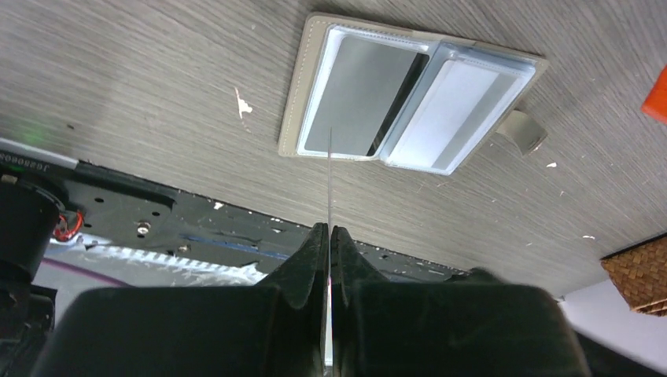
Prompt: Find the distance between the surface at <564, 344> and the camera. Answer in a sentence.
Response: I'd estimate 0.030 m.

Prompt: Estimate how far the surface at <332, 270> lies from the surface at <547, 208> in the physical scene. Tell me briefly.
Response: Looks like 0.377 m.

Prompt: The surface at <451, 144> closer than the surface at <547, 208>?
Response: Yes

Prompt: Tell me which of the surface at <87, 273> and the surface at <108, 162> sits nearer to the lens. Answer in a sentence.
Response: The surface at <108, 162> is in front.

Prompt: How much deeper does the surface at <332, 270> sit in the image than the surface at <286, 340>? Answer in a sentence.
Response: That's about 0.043 m.

